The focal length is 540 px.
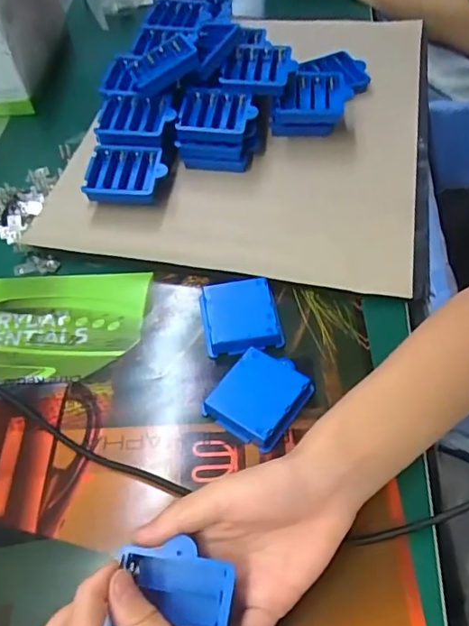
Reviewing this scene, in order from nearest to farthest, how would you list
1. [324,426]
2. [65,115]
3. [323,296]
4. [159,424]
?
1. [324,426]
2. [159,424]
3. [323,296]
4. [65,115]

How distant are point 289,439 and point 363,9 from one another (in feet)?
2.220

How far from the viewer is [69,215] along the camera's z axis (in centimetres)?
55.1

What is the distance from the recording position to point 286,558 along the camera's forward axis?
30.6cm

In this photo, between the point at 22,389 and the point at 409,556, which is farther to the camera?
the point at 22,389

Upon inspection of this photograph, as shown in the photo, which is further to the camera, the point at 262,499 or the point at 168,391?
the point at 168,391

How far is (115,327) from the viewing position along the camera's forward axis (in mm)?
472

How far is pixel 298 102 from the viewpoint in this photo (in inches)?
23.34

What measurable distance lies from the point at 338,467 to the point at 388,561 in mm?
84

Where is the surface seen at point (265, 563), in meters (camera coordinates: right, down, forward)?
(0.019, 0.150, 0.306)

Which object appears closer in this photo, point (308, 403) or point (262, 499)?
point (262, 499)

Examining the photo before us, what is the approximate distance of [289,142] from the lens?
0.616 m

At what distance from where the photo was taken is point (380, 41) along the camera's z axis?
73.8cm

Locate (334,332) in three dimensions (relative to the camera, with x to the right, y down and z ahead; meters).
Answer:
(0.086, 0.019, 0.459)

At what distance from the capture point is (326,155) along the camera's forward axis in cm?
59.9

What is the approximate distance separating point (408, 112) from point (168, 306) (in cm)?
48.6

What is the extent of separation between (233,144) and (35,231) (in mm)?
212

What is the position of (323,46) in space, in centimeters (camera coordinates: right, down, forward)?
(12.4, -36.0, 77.1)

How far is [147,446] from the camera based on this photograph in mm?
401

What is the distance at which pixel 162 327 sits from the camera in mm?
471

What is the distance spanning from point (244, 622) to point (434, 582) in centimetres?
13.4

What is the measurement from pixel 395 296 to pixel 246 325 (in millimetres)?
134

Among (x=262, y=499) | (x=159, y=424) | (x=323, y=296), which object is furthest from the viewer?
(x=323, y=296)
